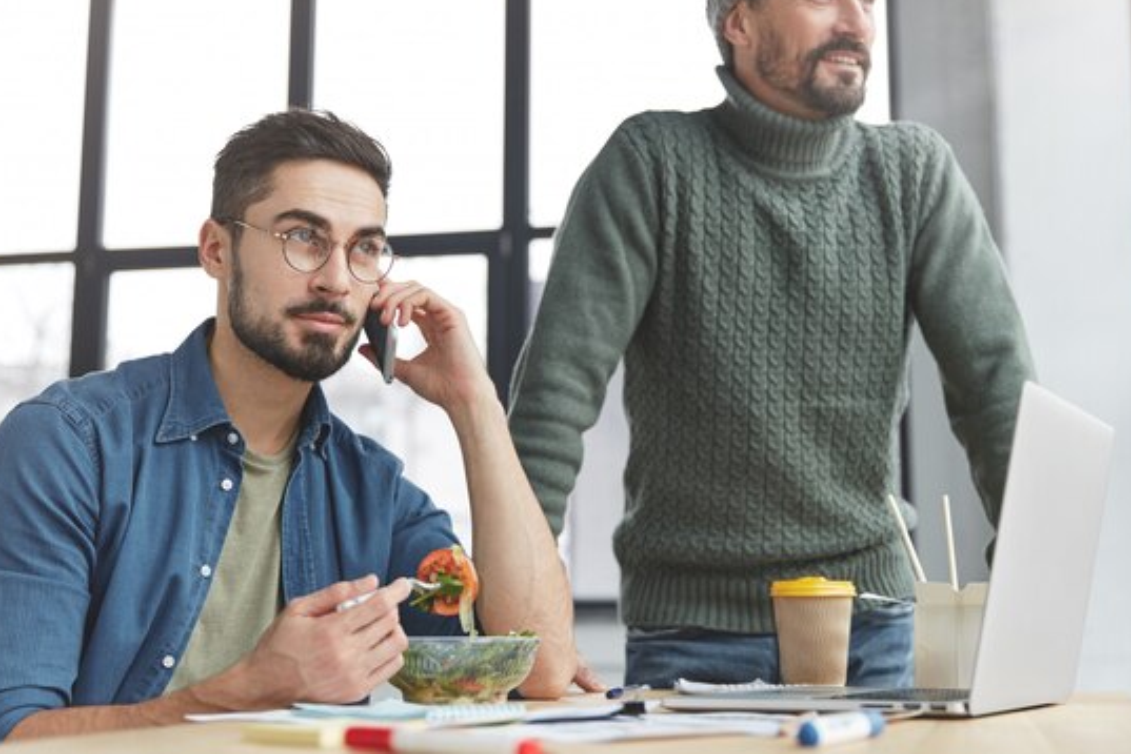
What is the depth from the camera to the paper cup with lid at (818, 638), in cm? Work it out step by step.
Edges: (813, 576), (813, 686)
Real span parallel to the image plane ≈ 10.9 cm
Span in the image = 686 - 576 = 110 px
Focal length ≈ 1450 px
Depth = focal length · real span / span in the image = 1450 · 10.9 / 110 = 143.7 cm
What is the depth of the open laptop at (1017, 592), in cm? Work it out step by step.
Edges: (680, 708), (1043, 386)
Real span parallel to the image plane ≈ 36.4 cm
Span in the image = √((1043 - 680)² + (708 - 386)²) = 485 px
Depth = focal length · real span / span in the image = 1450 · 36.4 / 485 = 108.8 cm
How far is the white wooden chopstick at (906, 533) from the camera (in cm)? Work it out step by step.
Edges: (891, 494), (922, 583)
Real span parallel to the image plane ≈ 10.3 cm
Span in the image = √((922 - 891)² + (583 - 494)²) = 94 px
Depth = focal length · real span / span in the image = 1450 · 10.3 / 94 = 158.9 cm
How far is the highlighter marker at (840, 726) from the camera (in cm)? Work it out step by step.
Edges: (794, 736), (886, 720)
Real span parallel to the image plane ≈ 5.7 cm
Span in the image = √((886 - 794)² + (736 - 720)²) = 93 px
Depth = focal length · real span / span in the image = 1450 · 5.7 / 93 = 88.9 cm
